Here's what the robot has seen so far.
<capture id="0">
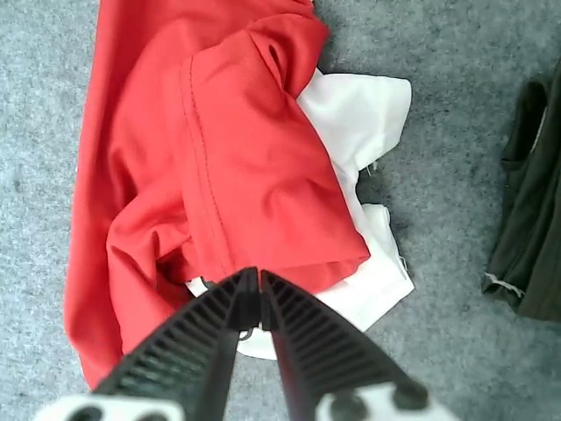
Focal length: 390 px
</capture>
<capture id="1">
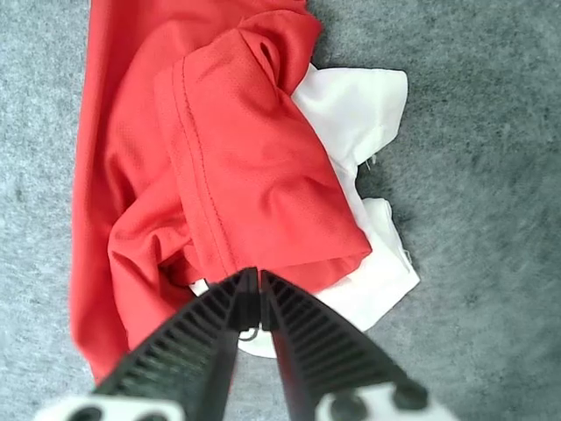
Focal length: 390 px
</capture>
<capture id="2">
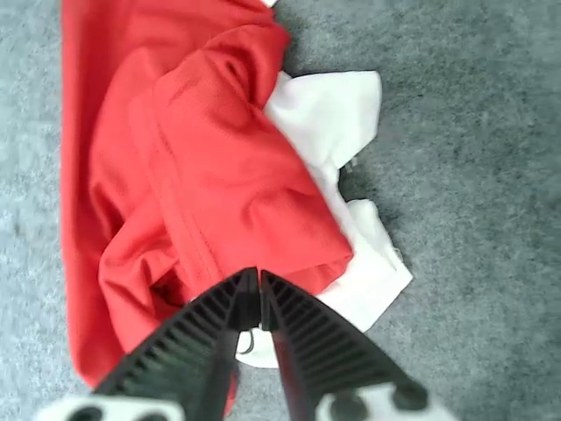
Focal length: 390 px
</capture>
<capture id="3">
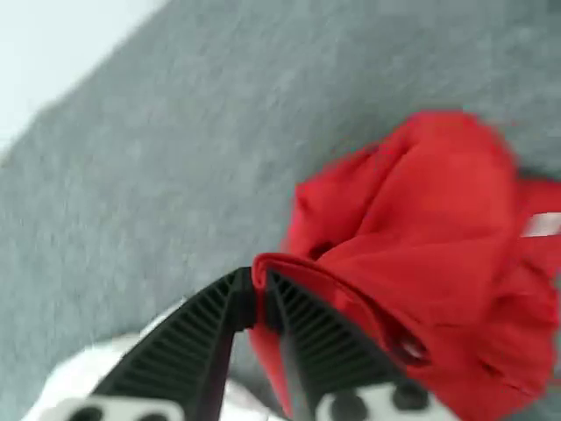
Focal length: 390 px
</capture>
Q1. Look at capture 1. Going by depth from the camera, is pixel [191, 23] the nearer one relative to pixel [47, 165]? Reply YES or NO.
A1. YES

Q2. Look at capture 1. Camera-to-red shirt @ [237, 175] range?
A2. 18.7cm

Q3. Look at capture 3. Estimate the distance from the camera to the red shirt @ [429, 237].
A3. 23.3cm

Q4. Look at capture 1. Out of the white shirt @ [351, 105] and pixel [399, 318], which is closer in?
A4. the white shirt @ [351, 105]

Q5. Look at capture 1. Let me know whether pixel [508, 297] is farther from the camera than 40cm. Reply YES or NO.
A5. NO

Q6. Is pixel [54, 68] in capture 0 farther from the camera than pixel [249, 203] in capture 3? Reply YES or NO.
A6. NO

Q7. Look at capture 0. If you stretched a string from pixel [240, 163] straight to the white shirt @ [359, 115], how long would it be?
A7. 7.4cm

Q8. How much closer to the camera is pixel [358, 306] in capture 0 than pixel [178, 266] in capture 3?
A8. 11.0cm

